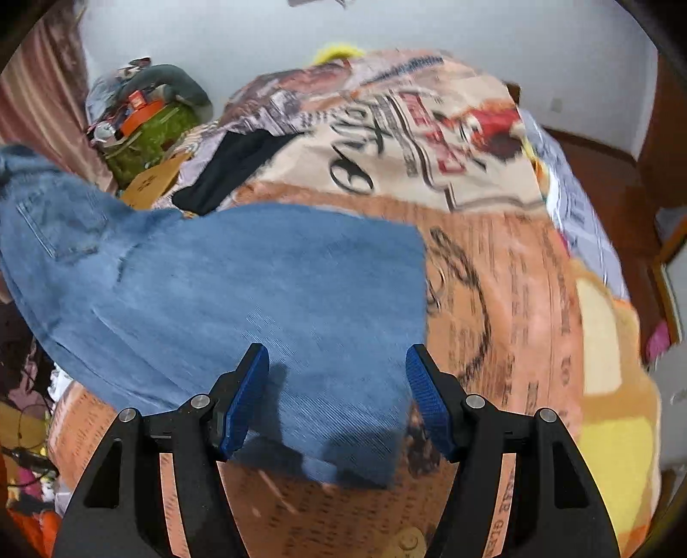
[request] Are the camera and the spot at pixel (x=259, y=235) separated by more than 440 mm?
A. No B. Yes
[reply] A
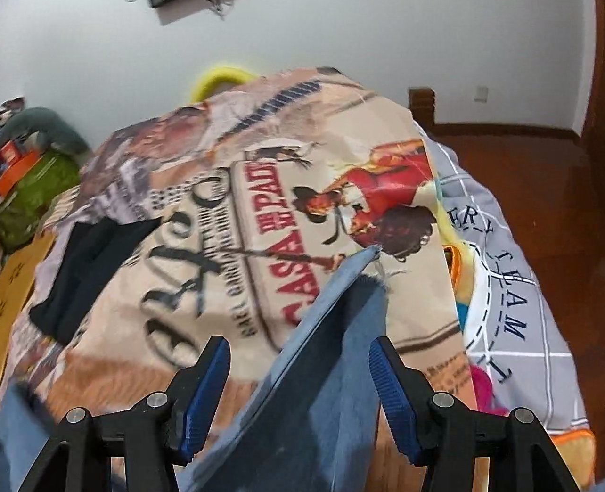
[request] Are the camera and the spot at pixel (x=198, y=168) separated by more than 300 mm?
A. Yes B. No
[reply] A
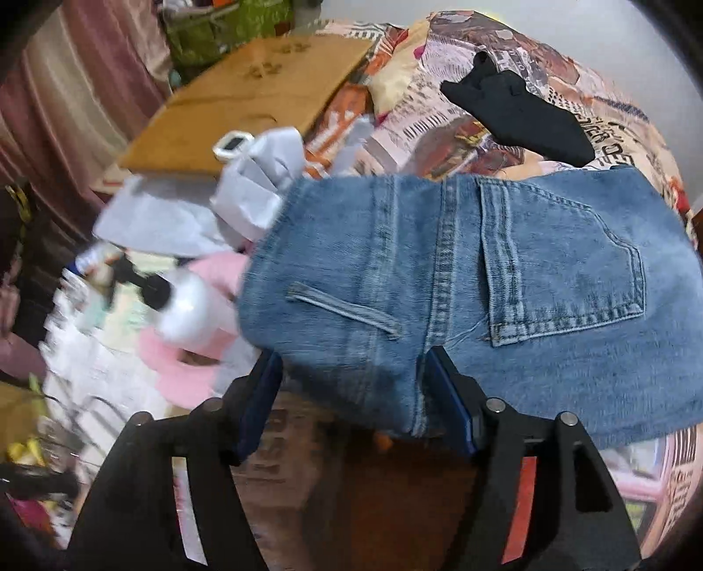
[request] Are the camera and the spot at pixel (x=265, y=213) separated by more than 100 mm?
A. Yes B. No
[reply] A
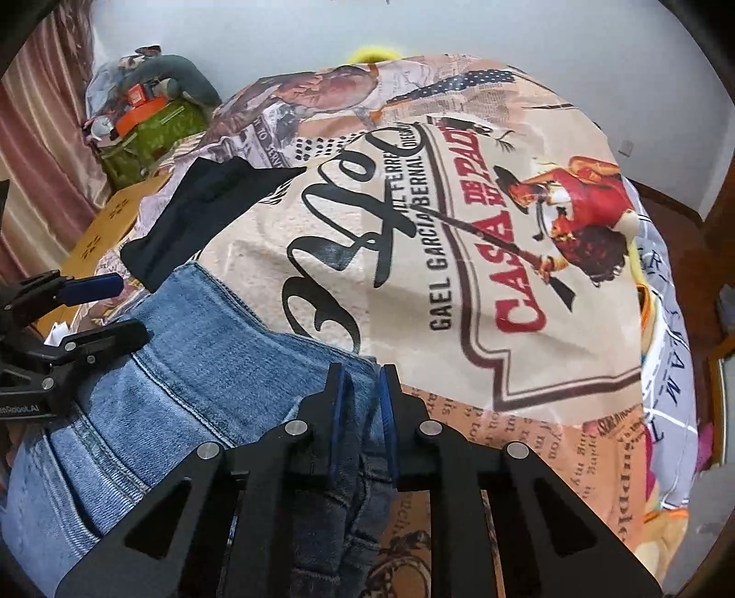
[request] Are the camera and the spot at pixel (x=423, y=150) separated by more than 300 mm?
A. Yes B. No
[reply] B
